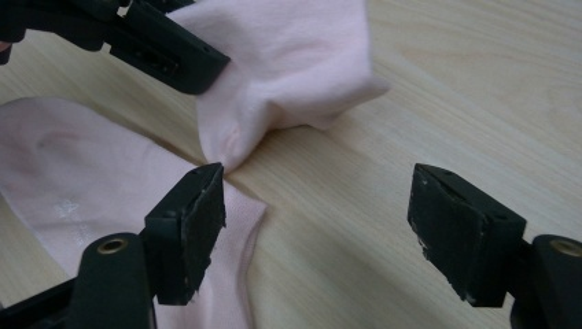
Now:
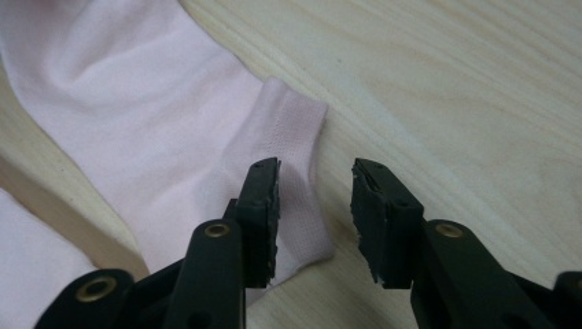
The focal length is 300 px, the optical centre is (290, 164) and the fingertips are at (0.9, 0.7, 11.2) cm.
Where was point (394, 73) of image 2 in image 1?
[420, 42]
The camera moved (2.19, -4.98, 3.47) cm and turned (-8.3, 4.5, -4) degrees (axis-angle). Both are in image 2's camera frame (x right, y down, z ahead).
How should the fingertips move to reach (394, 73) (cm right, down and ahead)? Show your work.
Same point in image 1: (420, 42)
Lens distortion: small
Corrected for the turn = (420, 42) rotated by (8.3, -4.5, 4) degrees = (411, 2)
Parallax in y = 2 - 73 = -71 px
Pixels from centre = 2 - 164 = -162 px
Depth = (focal length * move down - pixels from centre * move ahead) / parallax = (300 * (-4.98) - (-162) * 3.47) / (-71) = (-1494 - (-562.14)) / (-71) = -931.86 / (-71) = 13.1 cm
Right of the camera = (x - centre x) * depth / focal length = (394 - 290) * 13.1 / 300 = 4.5 cm
Down from the camera = (y - centre y) * depth / focal length = (73 - 164) * 13.1 / 300 = -4.0 cm
Offset = (right, down, depth) - fingertips = (4.5, -4.0, 13.1) - (0.9, 0.7, 11.2) = (3.6, -4.7, 1.9) cm
Would closing now pinch that exact spot? no
